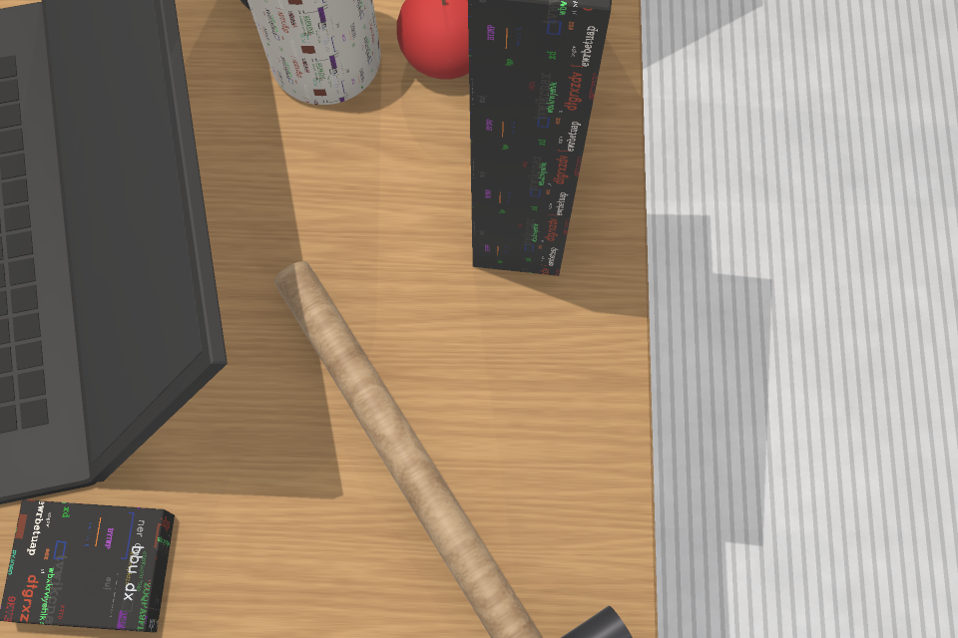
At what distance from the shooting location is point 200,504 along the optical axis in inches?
26.39

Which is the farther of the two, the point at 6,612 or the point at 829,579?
the point at 829,579

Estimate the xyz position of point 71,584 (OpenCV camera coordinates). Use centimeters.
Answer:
(-23.3, 15.2, 63.1)

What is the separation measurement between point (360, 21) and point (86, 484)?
0.331 m

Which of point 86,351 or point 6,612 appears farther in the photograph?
point 86,351

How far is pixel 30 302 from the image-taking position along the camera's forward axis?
2.288 ft

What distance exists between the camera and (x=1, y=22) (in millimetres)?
762

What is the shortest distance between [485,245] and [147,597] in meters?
0.286

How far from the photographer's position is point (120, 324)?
0.613 m

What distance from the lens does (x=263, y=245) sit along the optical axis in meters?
0.723

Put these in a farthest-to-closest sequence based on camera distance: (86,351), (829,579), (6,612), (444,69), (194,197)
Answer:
(829,579) > (444,69) > (86,351) > (6,612) > (194,197)

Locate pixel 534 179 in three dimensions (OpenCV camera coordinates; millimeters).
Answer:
(29, -74, 584)

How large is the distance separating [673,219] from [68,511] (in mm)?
950

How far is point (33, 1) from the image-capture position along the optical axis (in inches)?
30.77

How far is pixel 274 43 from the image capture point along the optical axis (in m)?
0.689

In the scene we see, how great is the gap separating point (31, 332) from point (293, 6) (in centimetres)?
26.2

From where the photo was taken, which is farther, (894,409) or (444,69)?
(894,409)

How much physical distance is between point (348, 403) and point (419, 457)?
0.187ft

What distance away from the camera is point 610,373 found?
696mm

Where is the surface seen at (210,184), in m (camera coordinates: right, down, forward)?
(-0.180, -0.090, 0.737)

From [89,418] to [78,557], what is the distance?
0.083 m

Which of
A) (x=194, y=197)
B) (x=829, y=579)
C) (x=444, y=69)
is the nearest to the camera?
(x=194, y=197)

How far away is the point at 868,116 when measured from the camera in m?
1.467
